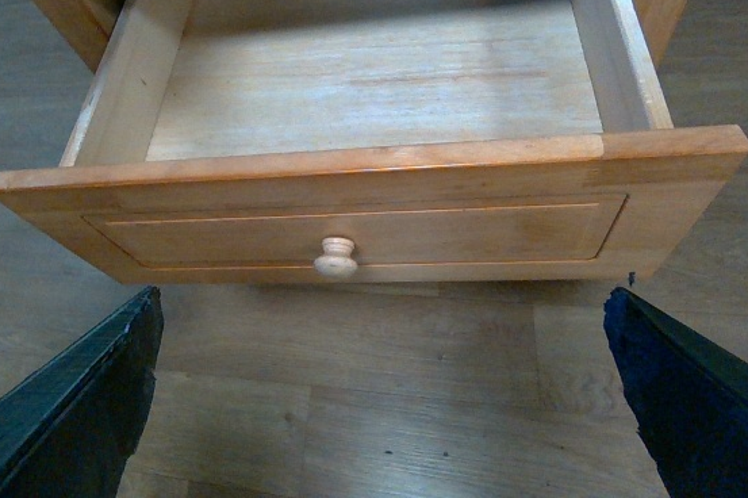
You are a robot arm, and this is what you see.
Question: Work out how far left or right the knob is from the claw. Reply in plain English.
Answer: About 0.005 metres left, I think.

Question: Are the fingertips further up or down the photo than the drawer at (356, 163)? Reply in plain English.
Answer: The fingertips are further down in the photo.

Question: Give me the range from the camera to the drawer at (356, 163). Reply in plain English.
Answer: About 0.245 metres.

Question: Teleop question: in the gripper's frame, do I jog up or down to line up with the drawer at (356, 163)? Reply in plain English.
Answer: Go down.

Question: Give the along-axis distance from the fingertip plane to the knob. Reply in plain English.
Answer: 0.163 metres.

